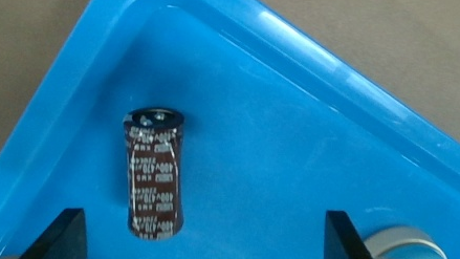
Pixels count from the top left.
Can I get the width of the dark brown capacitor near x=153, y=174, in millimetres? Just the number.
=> 24
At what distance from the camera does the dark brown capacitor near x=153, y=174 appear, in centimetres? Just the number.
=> 19.4
